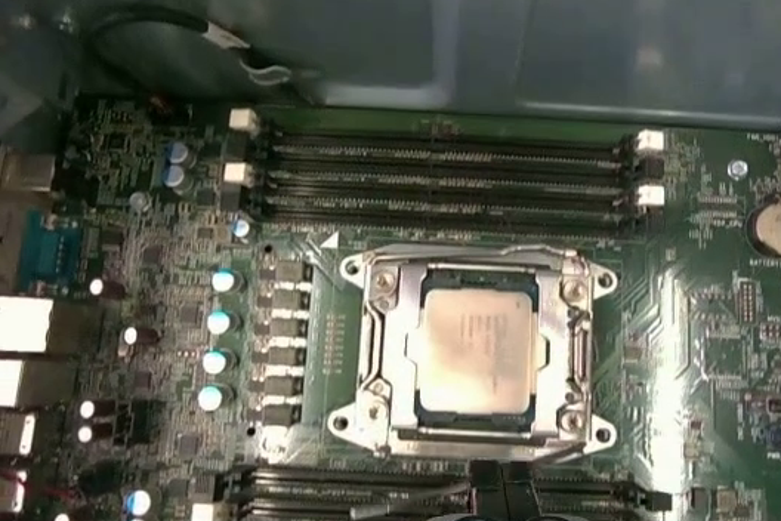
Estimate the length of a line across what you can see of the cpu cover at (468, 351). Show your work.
Physical span ≈ 8.4 cm
Edges: (359, 348), (592, 355)
Span in the image = √((592 − 359)² + (355 − 348)²) = 233 px
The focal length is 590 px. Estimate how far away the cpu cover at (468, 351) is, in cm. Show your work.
Depth = focal length × physical span / span in the image = 590 × 8.4 / 233 = 21.3 cm
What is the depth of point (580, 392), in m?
0.208
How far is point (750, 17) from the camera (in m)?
0.161
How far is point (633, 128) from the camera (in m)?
0.228
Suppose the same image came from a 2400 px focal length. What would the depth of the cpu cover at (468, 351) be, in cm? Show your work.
Depth = focal length × physical span / span in the image = 2400 × 8.4 / 233 = 86.5 cm
